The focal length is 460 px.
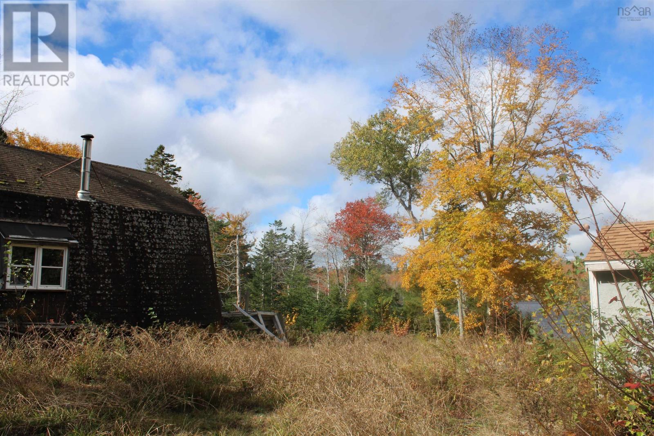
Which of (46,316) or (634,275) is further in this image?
(46,316)

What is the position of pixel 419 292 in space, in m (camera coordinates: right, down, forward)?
(5.15, 4.14, 25.62)

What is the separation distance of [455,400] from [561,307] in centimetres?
279

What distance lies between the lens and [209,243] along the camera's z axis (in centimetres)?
1770

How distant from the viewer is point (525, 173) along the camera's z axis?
1748cm

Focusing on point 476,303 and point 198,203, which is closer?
point 476,303

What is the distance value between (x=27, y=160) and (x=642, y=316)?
55.4 feet

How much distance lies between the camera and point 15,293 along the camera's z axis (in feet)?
37.0

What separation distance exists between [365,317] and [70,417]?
18771 millimetres

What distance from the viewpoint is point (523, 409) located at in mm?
6871

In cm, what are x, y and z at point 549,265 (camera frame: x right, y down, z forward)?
(822, 175, 1709)

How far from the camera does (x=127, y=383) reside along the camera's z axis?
25.6 ft

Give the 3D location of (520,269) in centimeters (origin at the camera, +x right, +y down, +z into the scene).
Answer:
(729, 196, 1748)

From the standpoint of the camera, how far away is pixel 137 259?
15117 millimetres

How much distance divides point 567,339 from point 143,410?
674 centimetres

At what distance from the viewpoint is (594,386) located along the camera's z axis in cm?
663

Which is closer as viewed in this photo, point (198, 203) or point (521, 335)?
point (521, 335)

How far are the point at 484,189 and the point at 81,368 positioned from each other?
1489 centimetres

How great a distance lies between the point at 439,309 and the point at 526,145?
9873 millimetres

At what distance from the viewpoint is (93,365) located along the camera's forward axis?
8.12m

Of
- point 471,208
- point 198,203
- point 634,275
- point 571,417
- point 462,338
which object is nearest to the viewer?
point 634,275

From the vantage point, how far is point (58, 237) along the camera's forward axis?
13055 millimetres

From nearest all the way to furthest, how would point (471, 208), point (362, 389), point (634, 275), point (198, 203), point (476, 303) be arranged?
point (634, 275) → point (362, 389) → point (471, 208) → point (476, 303) → point (198, 203)
